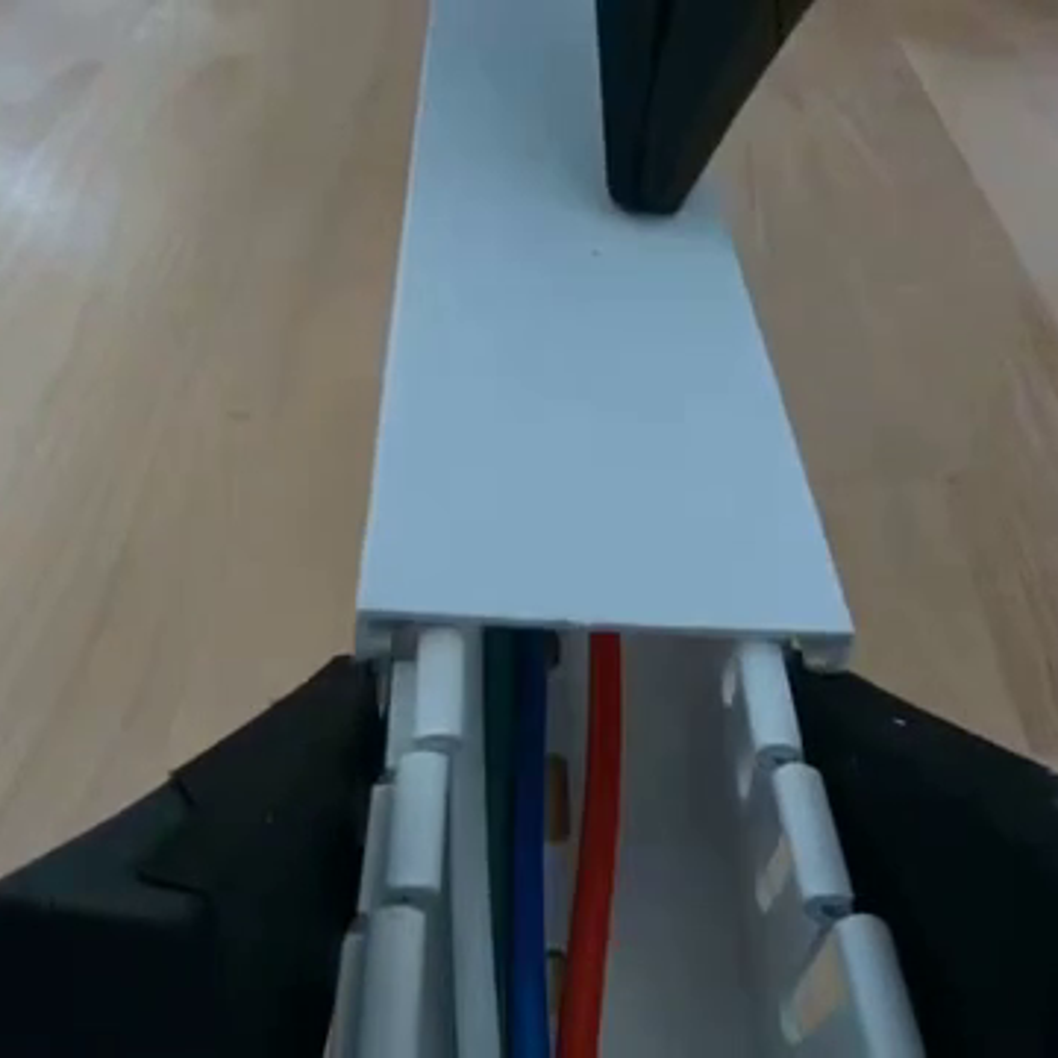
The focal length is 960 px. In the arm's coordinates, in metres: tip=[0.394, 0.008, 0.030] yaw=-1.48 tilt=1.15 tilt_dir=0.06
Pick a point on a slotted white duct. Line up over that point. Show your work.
Slotted white duct: at (695, 853)
Going straight down, the gripper lands at: (592, 703)
Error right in the image ≈ 0.019 m
Error up in the image ≈ -0.002 m
Image right, in the arm's axes = (cos(yaw), sin(yaw)) = (cos(-1.48), sin(-1.48)) = (0.091, -0.996)
Image up, in the arm's axes = (-sin(yaw), cos(yaw)) = (0.996, 0.091)
Move = error right · image right + error up · image up = 0.019 · (0.091, -0.996) + (-0.002) · (0.996, 0.091) = (0.000, -0.019) m
Target = tip + move = (0.394, 0.008) + (0.000, -0.019) = (0.394, -0.011) m
Length of the move = √(0.000² + (-0.019)²) = 0.019 m
Lined up already (within 0.02 m)? 0.019 < 0.02, so yes
